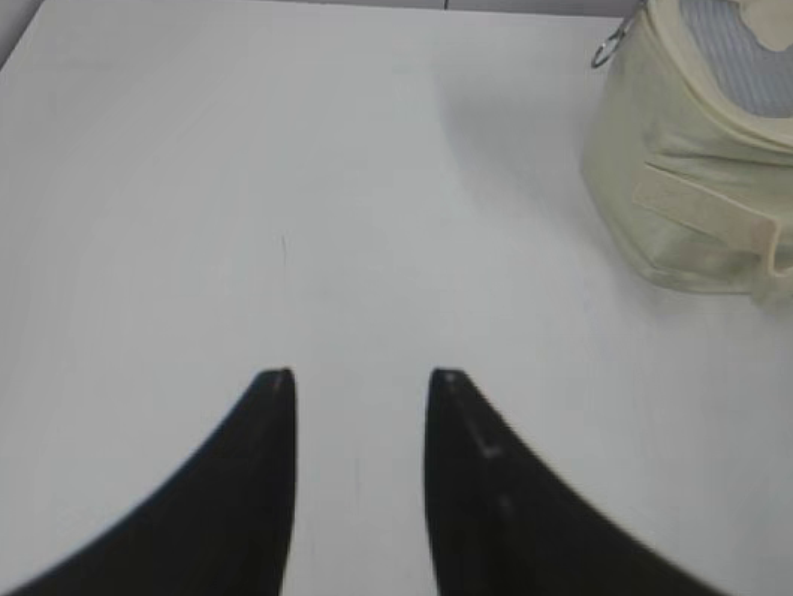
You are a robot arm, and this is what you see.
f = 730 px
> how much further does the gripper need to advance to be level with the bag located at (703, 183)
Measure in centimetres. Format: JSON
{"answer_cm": 31.4}
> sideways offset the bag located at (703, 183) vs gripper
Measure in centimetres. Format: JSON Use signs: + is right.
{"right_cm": 20.5}
